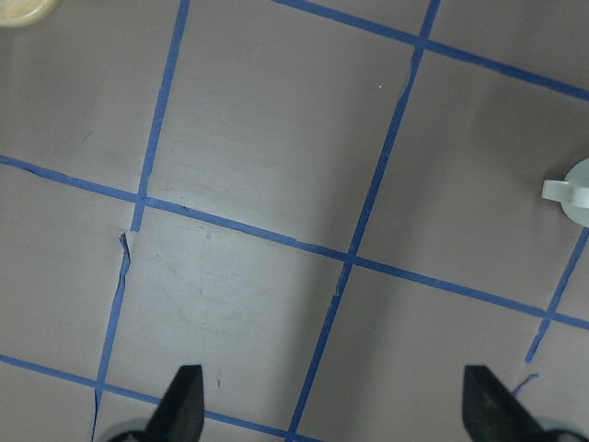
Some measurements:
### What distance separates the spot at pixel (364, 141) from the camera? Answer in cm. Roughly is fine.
45

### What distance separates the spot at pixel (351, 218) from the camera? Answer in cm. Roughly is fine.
47

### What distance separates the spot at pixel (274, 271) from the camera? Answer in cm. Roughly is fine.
48

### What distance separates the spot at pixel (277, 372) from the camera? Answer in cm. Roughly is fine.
51

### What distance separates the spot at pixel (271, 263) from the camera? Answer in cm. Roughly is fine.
48

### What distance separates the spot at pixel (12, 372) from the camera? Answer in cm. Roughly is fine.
51

